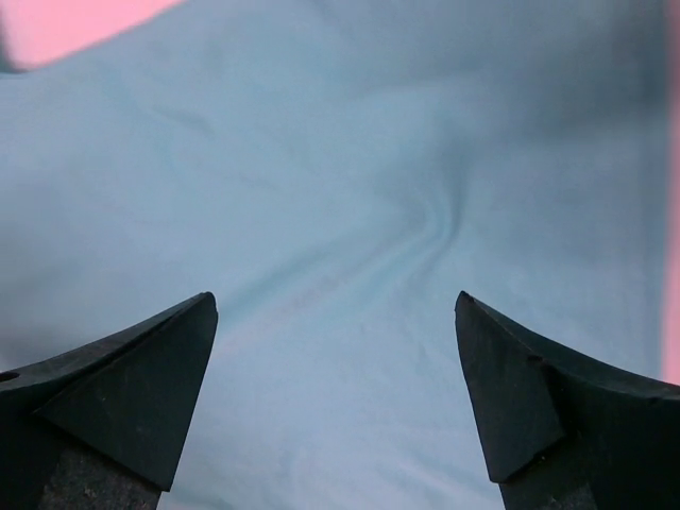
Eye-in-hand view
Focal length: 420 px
Work out how far point column 486, row 220 is from the camera's viewpoint. Use cm. Answer in a sentence.
=> That's 21.6cm.
Distance from point column 415, row 98 to point column 312, row 17? Use cm. Answer in a sentence.
=> I'd say 6.1cm.
Estimate the distance from the camera to point column 20, row 120. Use cm. Tell me briefly.
=> 27.0cm or so.
What's the camera depth reading for point column 412, row 167? Use cm. Answer in a sentence.
=> I'd say 21.4cm.
